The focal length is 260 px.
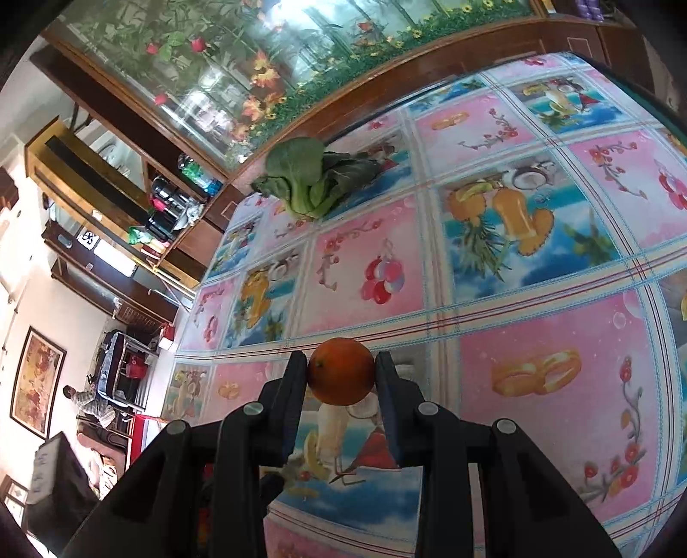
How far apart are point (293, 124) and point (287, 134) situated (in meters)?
0.05

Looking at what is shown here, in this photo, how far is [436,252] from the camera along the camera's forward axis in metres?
0.19

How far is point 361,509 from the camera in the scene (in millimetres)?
122

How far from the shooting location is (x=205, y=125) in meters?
1.03

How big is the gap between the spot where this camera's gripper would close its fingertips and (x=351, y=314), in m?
0.08

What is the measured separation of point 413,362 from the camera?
0.16 m

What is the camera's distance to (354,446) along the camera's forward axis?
5.94 inches

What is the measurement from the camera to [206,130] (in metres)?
1.06

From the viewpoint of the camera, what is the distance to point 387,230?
0.771 feet

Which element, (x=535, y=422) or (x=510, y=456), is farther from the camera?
(x=535, y=422)

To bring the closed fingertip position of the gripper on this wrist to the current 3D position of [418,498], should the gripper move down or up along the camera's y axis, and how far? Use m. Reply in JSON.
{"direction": "down", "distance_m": 0.080}

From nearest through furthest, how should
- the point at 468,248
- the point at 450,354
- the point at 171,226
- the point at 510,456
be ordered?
the point at 510,456
the point at 450,354
the point at 468,248
the point at 171,226

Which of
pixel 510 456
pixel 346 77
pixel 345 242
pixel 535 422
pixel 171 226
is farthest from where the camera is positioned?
pixel 171 226

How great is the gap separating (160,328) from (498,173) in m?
4.09

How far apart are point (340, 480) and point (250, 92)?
1.33 metres

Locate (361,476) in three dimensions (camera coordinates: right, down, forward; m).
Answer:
(0.013, 0.117, 0.136)

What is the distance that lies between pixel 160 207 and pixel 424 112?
183.4 cm

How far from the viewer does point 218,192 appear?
126.0 cm

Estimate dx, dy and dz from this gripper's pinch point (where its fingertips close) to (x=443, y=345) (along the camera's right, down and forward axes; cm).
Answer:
(6.2, -0.3, 2.2)

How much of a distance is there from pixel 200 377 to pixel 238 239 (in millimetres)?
269

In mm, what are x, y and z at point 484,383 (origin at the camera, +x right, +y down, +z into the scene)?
(79, 51, 124)

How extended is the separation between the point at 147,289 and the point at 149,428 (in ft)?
11.61

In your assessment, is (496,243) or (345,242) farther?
(345,242)

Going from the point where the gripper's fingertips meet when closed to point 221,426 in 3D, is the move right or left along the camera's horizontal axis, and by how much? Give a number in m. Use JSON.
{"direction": "left", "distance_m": 0.037}

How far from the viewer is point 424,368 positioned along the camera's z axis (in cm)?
15.1

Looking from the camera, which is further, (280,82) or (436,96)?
(280,82)

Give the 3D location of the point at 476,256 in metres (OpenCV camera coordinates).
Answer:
(0.094, -0.023, 0.165)
